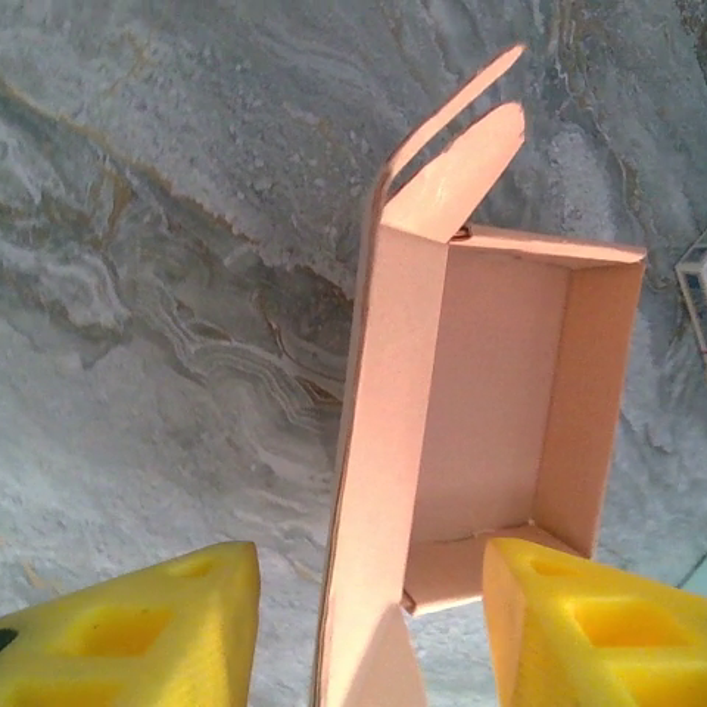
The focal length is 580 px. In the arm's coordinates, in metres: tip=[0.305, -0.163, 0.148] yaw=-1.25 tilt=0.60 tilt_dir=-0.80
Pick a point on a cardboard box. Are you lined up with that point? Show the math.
Cardboard box: at (489, 342)
Where the gripper would land if lowered vertically: (170, 391)
Gap right in the picture ≈ 0.148 m
Gap up in the picture ≈ 0.004 m
Picture right, in the arm's axes = (cos(yaw), sin(yaw)) = (cos(-1.25), sin(-1.25)) = (0.315, -0.949)
Picture up, in the arm's axes = (-sin(yaw), cos(yaw)) = (0.949, 0.315)
Move = gap right * picture right + gap up * picture up = 0.148 * (0.315, -0.949) + 0.004 * (0.949, 0.315) = (0.050, -0.139) m
Target = tip + move = (0.305, -0.163) + (0.050, -0.139) = (0.355, -0.302) m
Length of the move = sqrt(0.050^2 + (-0.139)^2) = 0.148 m
Lined up (within 0.02 m)? 0.148 >= 0.02, so no
